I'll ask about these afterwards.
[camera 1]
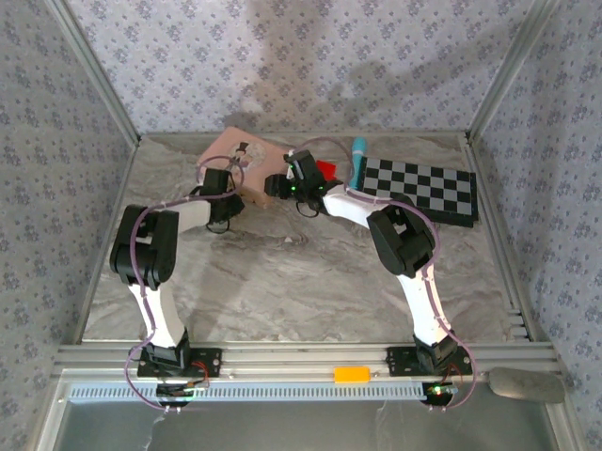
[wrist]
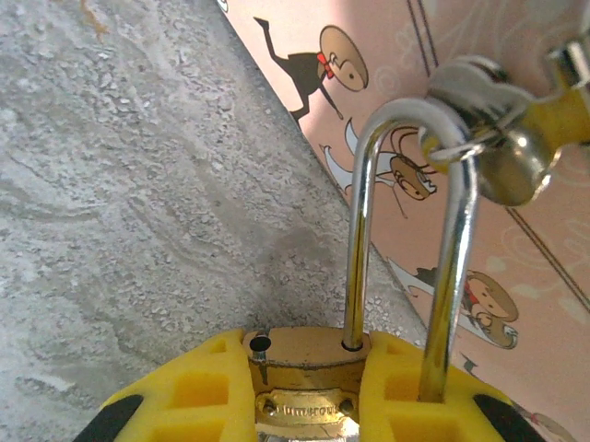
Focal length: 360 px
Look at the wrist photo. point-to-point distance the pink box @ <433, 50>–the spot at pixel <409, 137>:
16 mm
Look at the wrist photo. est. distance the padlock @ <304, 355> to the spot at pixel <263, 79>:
74 mm
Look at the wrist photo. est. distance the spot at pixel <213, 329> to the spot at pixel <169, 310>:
12 mm
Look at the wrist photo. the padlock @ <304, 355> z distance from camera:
78 mm
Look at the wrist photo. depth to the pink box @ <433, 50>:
55 mm
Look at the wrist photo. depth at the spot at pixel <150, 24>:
91 mm
